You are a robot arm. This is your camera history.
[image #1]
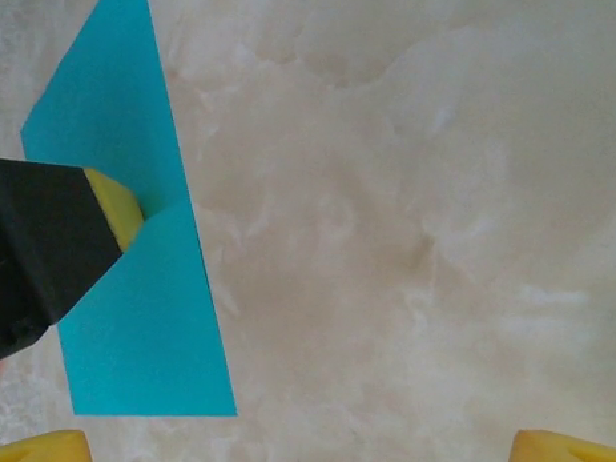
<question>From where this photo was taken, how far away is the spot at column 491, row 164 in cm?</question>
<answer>11</answer>
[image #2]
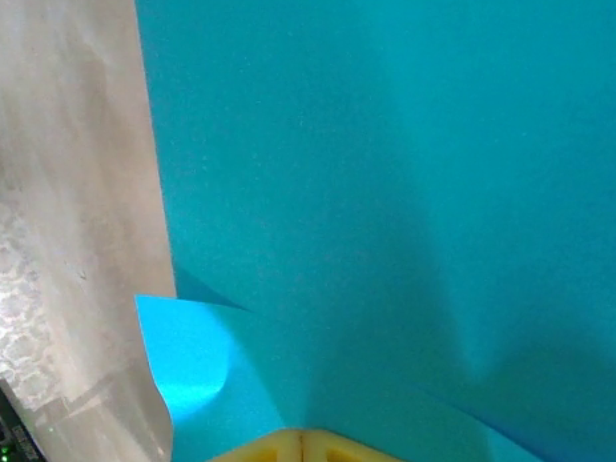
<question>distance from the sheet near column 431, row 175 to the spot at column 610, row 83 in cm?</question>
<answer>2</answer>
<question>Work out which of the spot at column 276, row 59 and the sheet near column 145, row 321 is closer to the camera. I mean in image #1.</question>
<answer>spot at column 276, row 59</answer>
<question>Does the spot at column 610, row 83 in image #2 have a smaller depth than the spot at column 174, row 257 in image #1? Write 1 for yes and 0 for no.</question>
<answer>1</answer>
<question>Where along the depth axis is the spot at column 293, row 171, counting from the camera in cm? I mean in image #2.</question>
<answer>8</answer>
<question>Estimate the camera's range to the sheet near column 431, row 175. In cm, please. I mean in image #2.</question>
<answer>6</answer>
